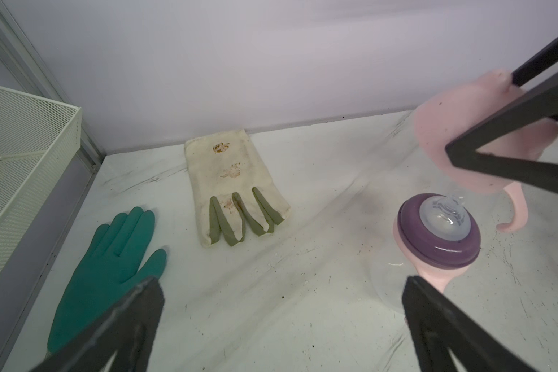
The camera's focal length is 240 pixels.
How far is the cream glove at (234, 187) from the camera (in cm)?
41.2
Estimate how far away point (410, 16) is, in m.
0.472
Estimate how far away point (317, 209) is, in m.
0.402
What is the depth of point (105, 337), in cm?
6.7
